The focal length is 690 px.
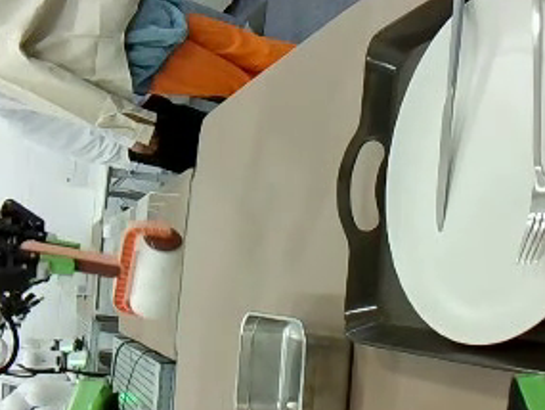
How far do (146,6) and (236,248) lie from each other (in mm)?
1271

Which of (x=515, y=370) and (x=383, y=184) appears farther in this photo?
(x=383, y=184)

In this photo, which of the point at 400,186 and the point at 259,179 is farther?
the point at 259,179

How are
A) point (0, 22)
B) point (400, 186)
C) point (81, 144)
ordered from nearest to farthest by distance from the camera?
1. point (400, 186)
2. point (0, 22)
3. point (81, 144)

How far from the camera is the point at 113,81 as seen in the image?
2023mm

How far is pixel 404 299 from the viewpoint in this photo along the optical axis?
577mm

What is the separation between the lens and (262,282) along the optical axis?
2.978 ft

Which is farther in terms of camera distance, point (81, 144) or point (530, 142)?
point (81, 144)

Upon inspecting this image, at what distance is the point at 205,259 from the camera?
117.6 cm

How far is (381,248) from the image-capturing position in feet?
2.033

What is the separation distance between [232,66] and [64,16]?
1.927 ft

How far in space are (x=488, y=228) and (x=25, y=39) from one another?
173.0cm

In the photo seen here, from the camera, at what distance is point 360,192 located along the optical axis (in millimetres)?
685

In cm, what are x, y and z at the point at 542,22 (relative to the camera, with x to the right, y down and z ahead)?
(18.0, -12.4, 43.3)

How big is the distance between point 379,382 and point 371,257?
0.113 m

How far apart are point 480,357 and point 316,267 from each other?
0.325 meters

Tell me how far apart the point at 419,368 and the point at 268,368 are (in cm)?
27.4

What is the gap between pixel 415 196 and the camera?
555 millimetres

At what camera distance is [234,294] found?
1010mm

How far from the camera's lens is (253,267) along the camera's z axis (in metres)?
0.957

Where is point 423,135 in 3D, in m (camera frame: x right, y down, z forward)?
(0.123, -0.057, 0.558)

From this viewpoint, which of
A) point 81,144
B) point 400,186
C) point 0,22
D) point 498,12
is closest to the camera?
point 498,12

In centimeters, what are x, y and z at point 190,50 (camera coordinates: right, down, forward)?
(-26.8, -49.2, 218.9)
